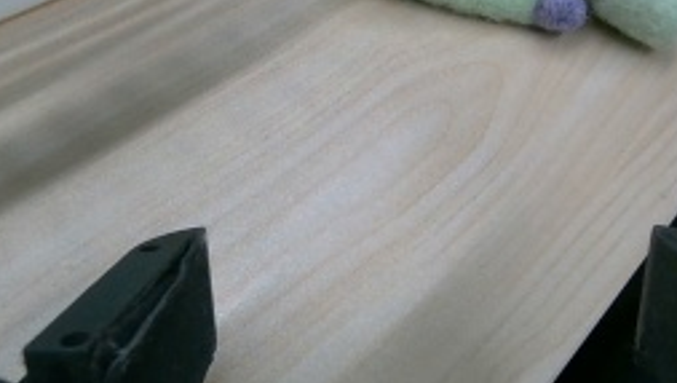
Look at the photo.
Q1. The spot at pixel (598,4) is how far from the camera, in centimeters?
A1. The spot at pixel (598,4) sits about 16.6 centimeters away.

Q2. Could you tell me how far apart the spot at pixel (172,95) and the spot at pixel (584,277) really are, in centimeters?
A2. That's roughly 10.6 centimeters.

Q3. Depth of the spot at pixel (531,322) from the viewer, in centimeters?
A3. Maybe 12.5 centimeters.

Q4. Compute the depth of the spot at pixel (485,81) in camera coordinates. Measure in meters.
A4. Close to 0.159 meters.

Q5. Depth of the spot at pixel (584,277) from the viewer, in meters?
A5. Somewhere near 0.132 meters.

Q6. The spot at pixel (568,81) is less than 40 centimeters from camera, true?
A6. Yes

